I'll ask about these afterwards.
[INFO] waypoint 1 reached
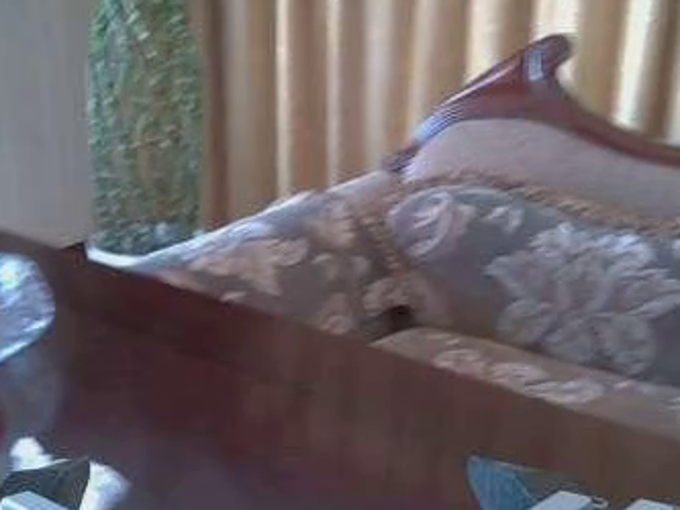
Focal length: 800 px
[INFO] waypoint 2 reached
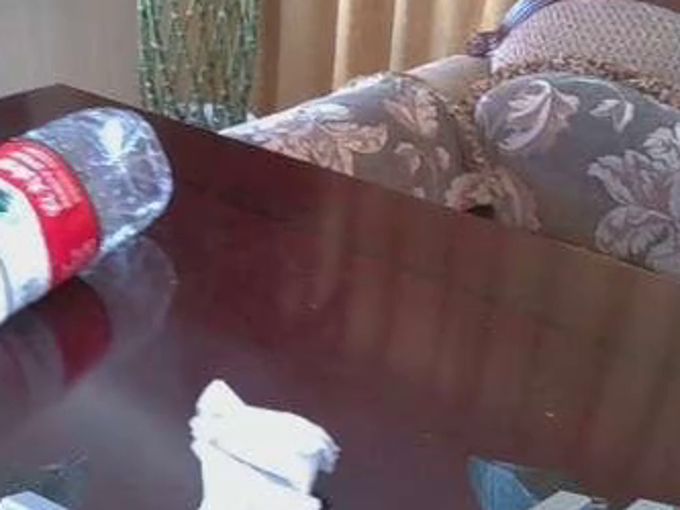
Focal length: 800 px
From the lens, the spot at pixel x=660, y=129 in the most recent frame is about 128cm away.
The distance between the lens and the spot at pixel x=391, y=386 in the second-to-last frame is 47cm.
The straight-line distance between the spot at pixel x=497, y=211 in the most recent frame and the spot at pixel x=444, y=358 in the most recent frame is 111cm.
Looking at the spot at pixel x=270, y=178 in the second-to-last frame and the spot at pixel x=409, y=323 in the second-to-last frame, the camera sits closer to the spot at pixel x=409, y=323 in the second-to-last frame.
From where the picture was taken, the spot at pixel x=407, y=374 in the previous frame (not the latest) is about 48cm away.
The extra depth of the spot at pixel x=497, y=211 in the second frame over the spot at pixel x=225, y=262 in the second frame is 101cm.
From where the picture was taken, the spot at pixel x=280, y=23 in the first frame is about 255cm away.
